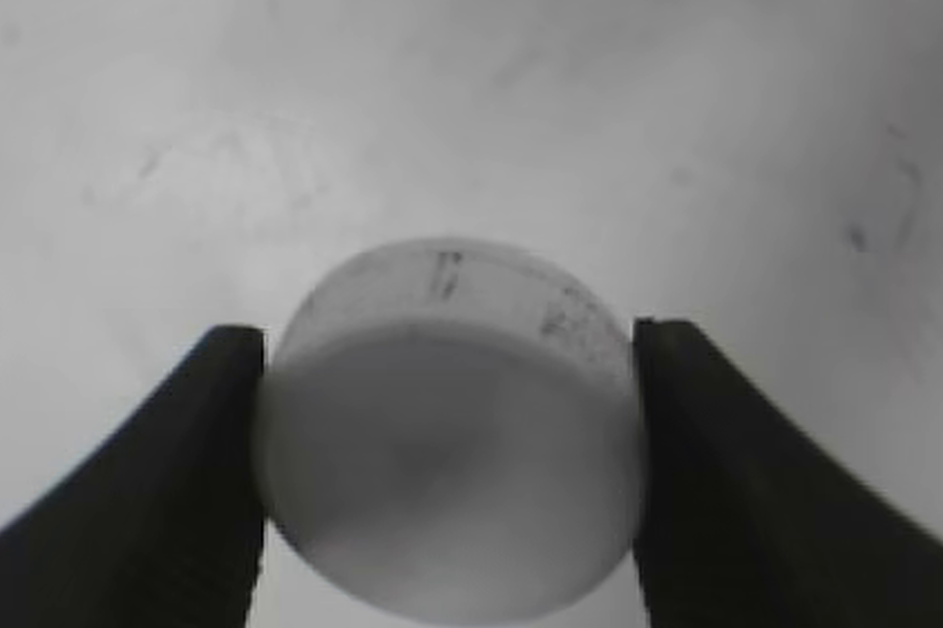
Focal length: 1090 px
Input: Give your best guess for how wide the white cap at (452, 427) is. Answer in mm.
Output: 36mm
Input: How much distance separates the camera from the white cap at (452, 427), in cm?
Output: 9.9cm
